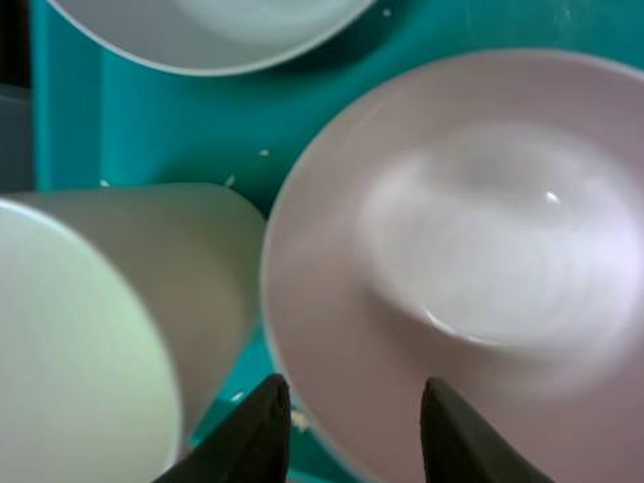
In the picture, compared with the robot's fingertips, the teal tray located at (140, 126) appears higher.
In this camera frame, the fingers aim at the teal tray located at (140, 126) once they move up.
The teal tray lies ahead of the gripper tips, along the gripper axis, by 9.2 cm.
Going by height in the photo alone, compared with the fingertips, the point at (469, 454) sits lower.
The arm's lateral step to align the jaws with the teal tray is 8.0 cm to the left.
